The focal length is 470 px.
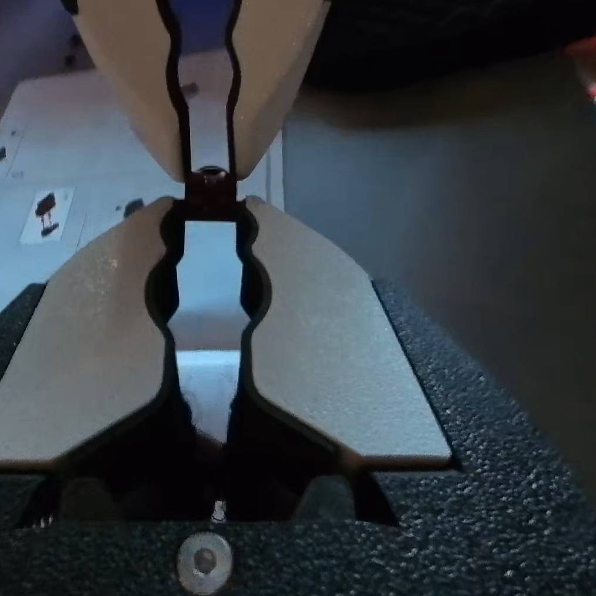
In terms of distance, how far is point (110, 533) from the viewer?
5.3 centimetres

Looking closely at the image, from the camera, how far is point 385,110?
244mm

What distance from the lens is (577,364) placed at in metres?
0.18

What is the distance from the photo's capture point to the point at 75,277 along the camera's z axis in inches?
3.53

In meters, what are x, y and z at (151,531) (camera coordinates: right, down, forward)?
(-0.017, 0.025, 0.055)

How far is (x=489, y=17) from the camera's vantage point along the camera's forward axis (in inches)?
9.57

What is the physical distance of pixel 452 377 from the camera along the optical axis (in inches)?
3.26

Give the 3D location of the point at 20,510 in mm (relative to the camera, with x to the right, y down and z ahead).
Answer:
(-35, 26, 57)

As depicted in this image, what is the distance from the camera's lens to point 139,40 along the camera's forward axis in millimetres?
111

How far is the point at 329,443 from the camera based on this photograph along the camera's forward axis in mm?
71

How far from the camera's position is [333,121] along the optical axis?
0.796ft

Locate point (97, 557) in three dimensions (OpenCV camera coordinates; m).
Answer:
(-0.022, 0.027, 0.051)
